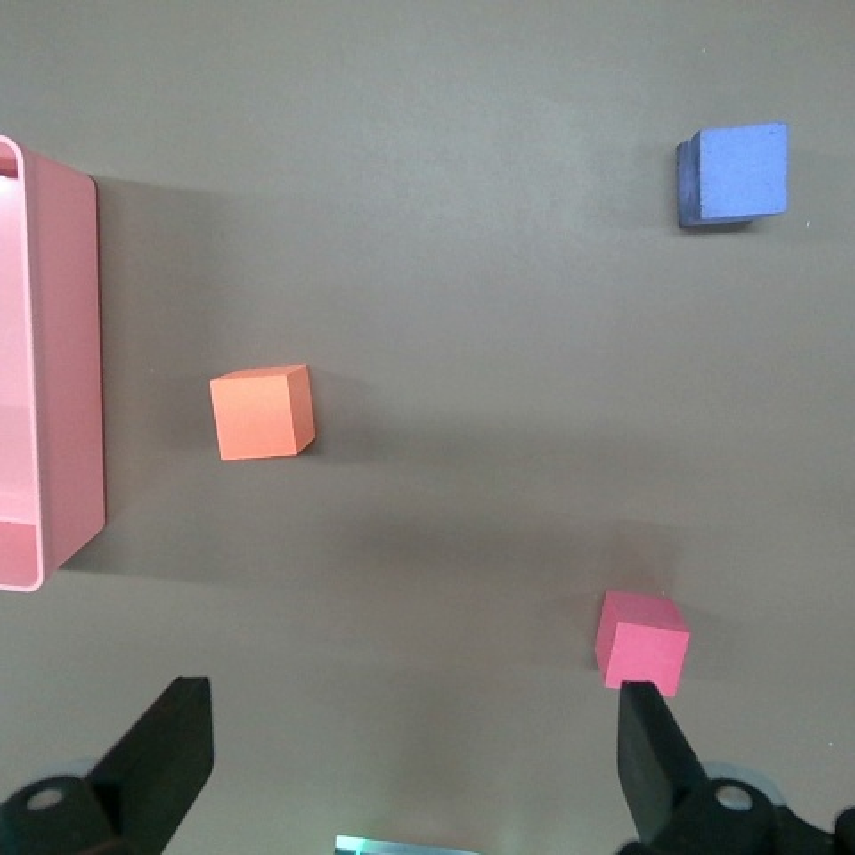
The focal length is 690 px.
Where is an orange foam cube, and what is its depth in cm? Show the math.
Location: (264, 405)
Endpoints: (213, 418), (313, 407)
Size in the image = √((313 − 213)² + (418 − 407)²) = 101 px
True size ≈ 7.7 cm
Depth = focal length × true size / size in the image = 690 × 7.7 / 101 = 52.6 cm
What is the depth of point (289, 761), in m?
0.657
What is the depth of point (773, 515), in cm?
58.2
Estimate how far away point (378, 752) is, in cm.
65.0
